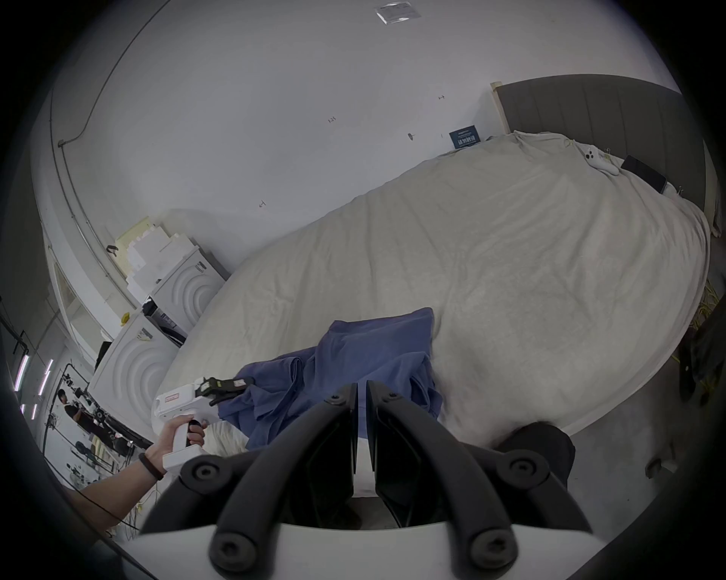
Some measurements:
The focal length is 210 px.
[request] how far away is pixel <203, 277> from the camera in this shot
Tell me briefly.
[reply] Estimated at 124.3 cm.
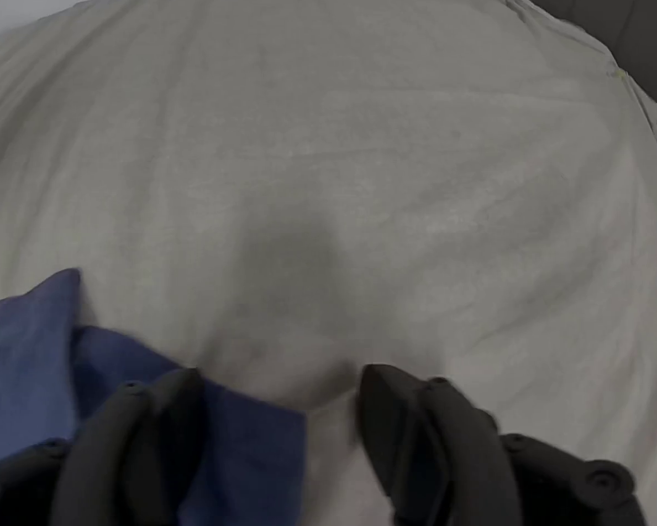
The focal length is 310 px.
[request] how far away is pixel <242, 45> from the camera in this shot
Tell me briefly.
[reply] Estimated at 22.7 cm.
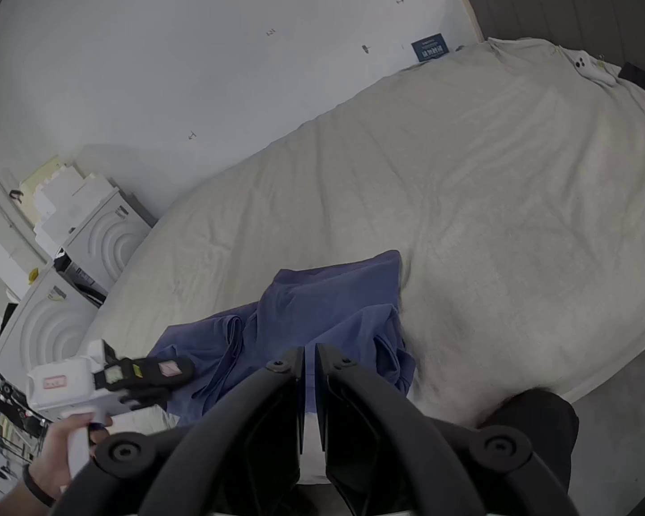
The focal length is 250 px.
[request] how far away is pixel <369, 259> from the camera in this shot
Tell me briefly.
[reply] Estimated at 32.9 cm.
